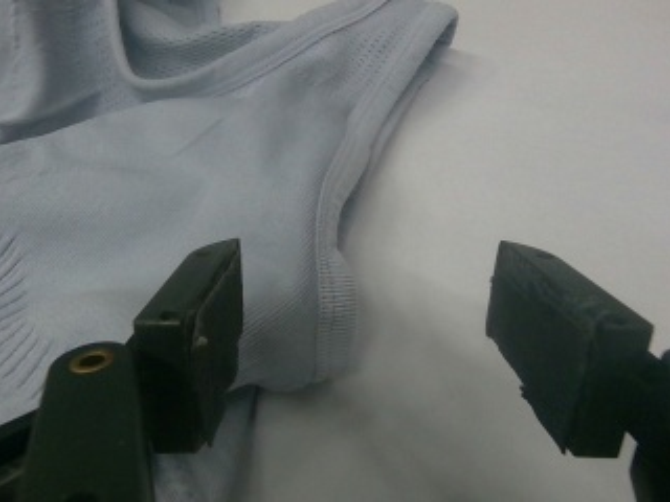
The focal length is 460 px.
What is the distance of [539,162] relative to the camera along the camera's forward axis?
0.20m

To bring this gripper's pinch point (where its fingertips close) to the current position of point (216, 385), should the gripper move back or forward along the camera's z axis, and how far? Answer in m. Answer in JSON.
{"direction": "back", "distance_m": 0.033}

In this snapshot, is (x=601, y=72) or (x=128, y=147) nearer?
(x=128, y=147)

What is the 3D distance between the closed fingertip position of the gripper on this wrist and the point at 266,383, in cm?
4.1

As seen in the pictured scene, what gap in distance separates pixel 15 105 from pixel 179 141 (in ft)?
0.33

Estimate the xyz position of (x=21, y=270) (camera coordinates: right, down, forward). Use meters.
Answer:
(-0.123, 0.008, 0.173)

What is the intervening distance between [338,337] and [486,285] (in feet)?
0.21

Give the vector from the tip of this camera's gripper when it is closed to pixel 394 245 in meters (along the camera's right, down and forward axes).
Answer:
(0.018, -0.008, 0.065)

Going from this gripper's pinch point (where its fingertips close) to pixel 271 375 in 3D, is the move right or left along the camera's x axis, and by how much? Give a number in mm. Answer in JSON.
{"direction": "left", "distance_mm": 23}

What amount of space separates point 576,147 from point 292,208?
13.4cm

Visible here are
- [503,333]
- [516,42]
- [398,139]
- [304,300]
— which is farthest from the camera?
[516,42]

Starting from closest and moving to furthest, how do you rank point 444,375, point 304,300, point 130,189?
point 304,300, point 444,375, point 130,189

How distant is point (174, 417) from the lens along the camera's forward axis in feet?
0.23

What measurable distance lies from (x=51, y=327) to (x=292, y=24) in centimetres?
16.7

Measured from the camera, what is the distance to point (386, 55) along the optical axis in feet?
0.69

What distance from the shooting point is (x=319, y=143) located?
7.21 inches

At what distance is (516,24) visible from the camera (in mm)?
265

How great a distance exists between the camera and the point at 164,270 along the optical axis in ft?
0.52

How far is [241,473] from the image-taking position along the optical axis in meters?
0.13

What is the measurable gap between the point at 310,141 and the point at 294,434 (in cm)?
11.0

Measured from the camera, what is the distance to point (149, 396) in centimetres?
6.9

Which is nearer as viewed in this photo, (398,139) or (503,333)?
(503,333)

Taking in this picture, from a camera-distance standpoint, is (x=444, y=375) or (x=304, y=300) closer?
(x=304, y=300)

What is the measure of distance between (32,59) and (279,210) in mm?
170

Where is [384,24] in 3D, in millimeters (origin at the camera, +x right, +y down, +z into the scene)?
(23, -106, 212)

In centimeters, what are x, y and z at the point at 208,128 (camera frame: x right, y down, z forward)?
(-5.7, -5.5, 20.2)

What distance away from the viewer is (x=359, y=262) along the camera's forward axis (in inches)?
6.85
